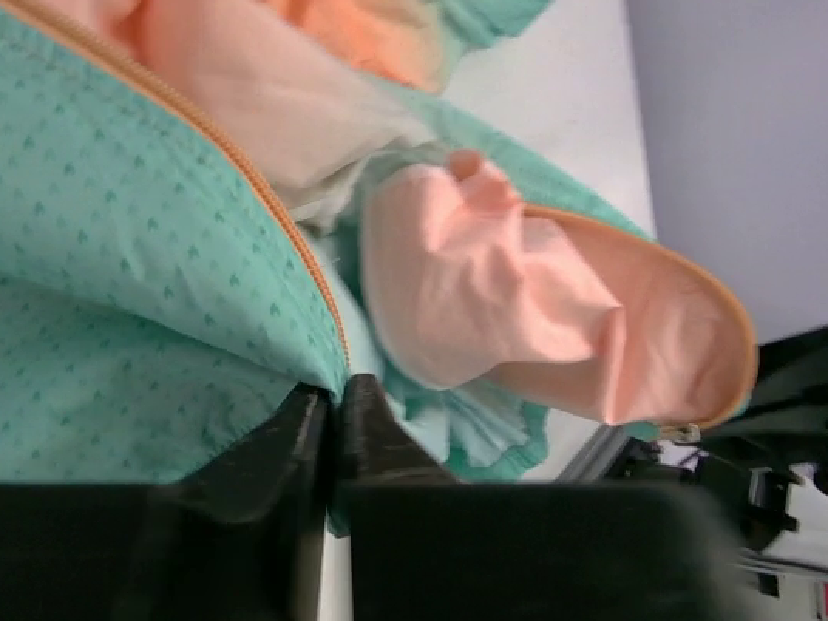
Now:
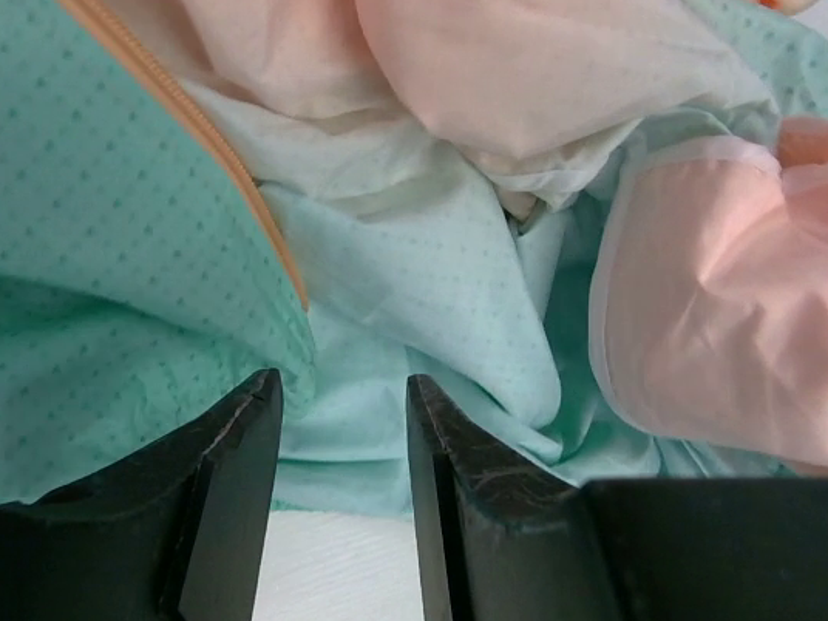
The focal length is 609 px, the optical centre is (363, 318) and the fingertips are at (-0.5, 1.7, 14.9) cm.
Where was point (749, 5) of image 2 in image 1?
[410, 88]
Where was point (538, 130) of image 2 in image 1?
[309, 166]
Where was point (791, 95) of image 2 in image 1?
[447, 140]
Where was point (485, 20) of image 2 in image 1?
[259, 96]
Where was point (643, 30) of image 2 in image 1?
[354, 98]
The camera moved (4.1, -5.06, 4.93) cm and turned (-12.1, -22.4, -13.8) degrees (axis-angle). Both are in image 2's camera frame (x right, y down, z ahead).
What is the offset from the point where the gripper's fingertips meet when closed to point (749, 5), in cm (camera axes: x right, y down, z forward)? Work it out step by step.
Match in image 1: (410, 88)
Lens distortion: small
Without the rotation = (410, 88) rotated by (12.1, 22.4, 13.8) degrees = (784, -66)
Shift in y = -66 - 5 = -71 px
Pixels from centre = -66 - 318 = -384 px
Depth = (focal length * move down - pixels from centre * move ahead) / shift = (609 * (-5.06) - (-384) * 4.93) / (-71) = (-3081.54 - (-1893.12)) / (-71) = -1188.42 / (-71) = 16.7 cm
Right of the camera: about 10.7 cm
Down from the camera: about -8.7 cm
From the fingertips = (right, down, depth) - fingertips = (10.7, -8.7, 16.7) - (-0.5, 1.7, 14.9) = (11.2, -10.4, 1.8) cm
Is that point where the fingertips would close? no
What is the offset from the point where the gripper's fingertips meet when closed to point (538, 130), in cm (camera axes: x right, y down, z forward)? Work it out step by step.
Match in image 1: (309, 166)
Lens distortion: small
Without the rotation = (309, 166) rotated by (12.1, 22.4, 13.8) degrees = (619, 27)
Shift in y = 27 - 130 = -103 px
Pixels from centre = 27 - 318 = -291 px
Depth = (focal length * move down - pixels from centre * move ahead) / shift = (609 * (-5.06) - (-291) * 4.93) / (-103) = (-3081.54 - (-1434.63)) / (-103) = -1646.91 / (-103) = 16.0 cm
Right of the camera = (x - centre x) * depth / focal length = (538 - 363) * 16.0 / 609 = 4.6 cm
Down from the camera = (y - centre y) * depth / focal length = (130 - 318) * 16.0 / 609 = -4.9 cm
From the fingertips = (right, down, depth) - fingertips = (4.6, -4.9, 16.0) - (-0.5, 1.7, 14.9) = (5.1, -6.6, 1.1) cm
Is that point where the fingertips would close? no
